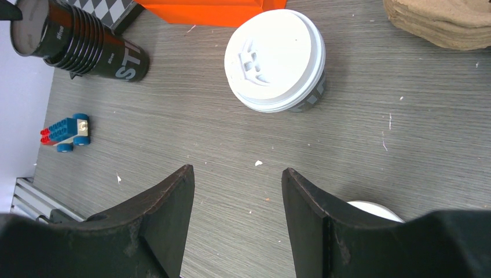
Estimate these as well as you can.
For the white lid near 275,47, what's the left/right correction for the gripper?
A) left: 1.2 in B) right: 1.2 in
B
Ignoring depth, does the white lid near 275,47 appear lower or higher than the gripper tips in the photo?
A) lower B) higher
B
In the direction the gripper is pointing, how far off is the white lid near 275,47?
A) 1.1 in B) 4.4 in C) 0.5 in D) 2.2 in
B
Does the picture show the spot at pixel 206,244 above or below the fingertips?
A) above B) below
B
